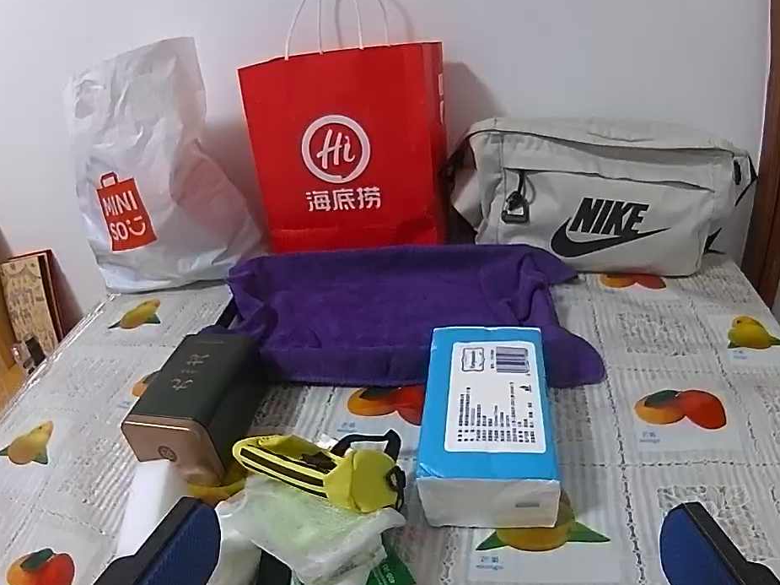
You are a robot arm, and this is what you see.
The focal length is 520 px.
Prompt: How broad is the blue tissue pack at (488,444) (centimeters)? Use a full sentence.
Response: A gripper closing on the blue tissue pack at (488,444) needs an opening of about 8.5 cm.

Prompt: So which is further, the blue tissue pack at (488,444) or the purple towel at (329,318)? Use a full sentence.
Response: Between the blue tissue pack at (488,444) and the purple towel at (329,318), the one lying at greater depth is the purple towel.

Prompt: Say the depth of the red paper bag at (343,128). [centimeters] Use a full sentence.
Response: From the lens, the red paper bag at (343,128) is about 55.8 cm away.

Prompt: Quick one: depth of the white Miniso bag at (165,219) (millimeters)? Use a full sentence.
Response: The camera sees the white Miniso bag at (165,219) at a depth of 555 mm.

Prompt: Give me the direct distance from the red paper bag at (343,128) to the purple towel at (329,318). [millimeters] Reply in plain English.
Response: Straight-line distance, the red paper bag at (343,128) to the purple towel at (329,318): 224 mm.

